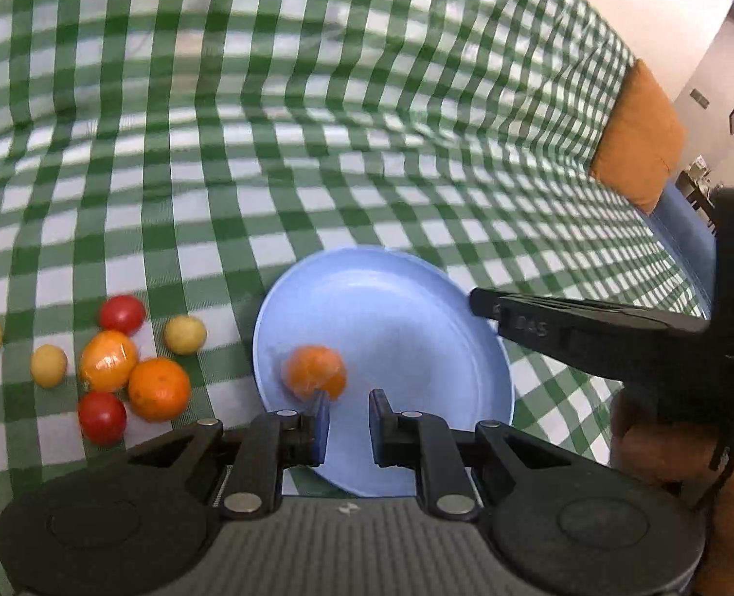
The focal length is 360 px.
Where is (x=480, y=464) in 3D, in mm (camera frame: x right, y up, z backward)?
(31, -45, -87)

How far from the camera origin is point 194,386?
0.691 feet

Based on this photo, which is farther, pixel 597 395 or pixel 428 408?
pixel 597 395

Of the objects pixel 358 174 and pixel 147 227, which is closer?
pixel 147 227

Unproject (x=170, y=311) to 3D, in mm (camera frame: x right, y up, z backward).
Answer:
(-141, -9, -233)

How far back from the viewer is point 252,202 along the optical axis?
0.315 meters

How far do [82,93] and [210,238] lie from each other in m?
0.280

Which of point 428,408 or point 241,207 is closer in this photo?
point 428,408

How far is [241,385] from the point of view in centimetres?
22.3

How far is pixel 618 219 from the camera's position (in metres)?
0.768

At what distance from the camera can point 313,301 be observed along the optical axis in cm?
27.3

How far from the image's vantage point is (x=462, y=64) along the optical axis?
1.649ft

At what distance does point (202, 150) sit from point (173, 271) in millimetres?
165

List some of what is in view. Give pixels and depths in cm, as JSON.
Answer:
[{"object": "light blue plate", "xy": [410, 297], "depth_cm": 30.9}, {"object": "orange cushion", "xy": [638, 136], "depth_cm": 78.2}]

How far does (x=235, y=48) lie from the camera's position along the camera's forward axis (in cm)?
34.5

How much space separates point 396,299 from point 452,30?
463 mm

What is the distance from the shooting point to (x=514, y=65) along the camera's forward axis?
539 millimetres

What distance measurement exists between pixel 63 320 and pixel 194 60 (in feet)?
1.097
